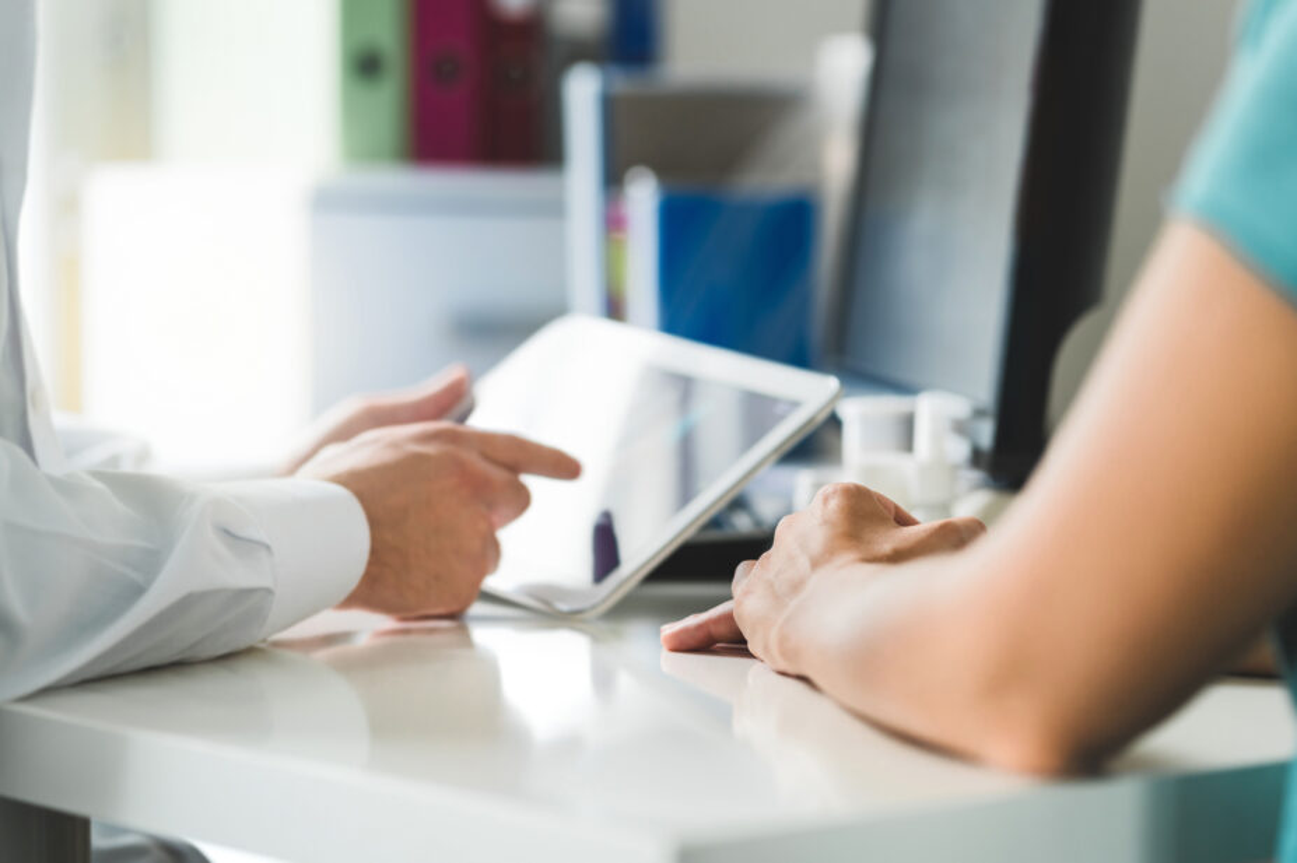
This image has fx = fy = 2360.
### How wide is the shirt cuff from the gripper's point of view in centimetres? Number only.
6

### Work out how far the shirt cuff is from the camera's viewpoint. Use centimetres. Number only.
110

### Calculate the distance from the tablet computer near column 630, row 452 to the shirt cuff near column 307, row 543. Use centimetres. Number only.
20

